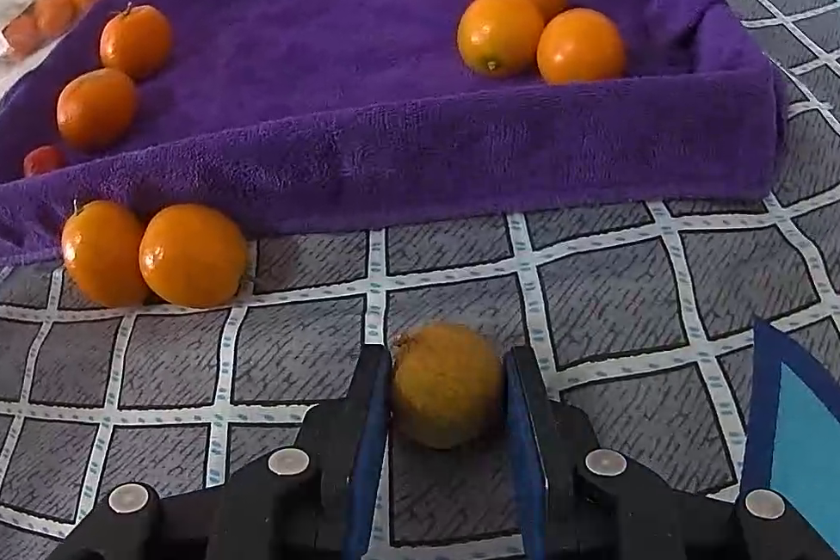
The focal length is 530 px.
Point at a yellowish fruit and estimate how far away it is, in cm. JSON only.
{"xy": [448, 373], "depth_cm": 10.7}
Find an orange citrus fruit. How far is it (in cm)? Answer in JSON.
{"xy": [190, 245], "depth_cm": 13.6}
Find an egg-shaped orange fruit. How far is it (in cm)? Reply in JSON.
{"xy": [95, 109], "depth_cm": 19.2}
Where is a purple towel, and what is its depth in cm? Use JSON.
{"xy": [315, 98], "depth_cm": 20.6}
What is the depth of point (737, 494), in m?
0.095
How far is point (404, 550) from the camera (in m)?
0.098
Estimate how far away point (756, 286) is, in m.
0.128
